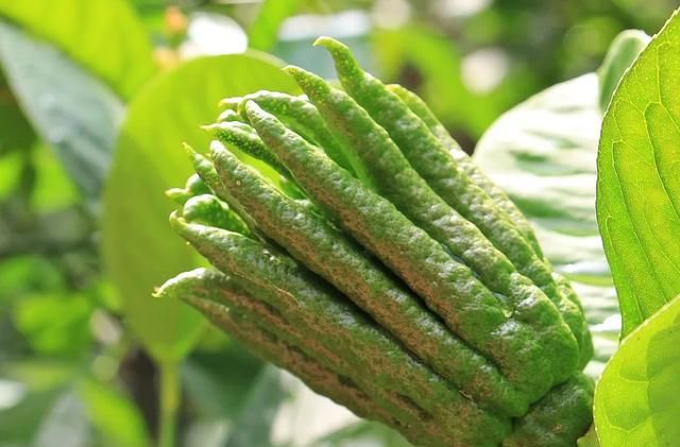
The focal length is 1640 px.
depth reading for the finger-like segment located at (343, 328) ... 43.1 centimeters
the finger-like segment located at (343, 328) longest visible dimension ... 10.5 centimeters
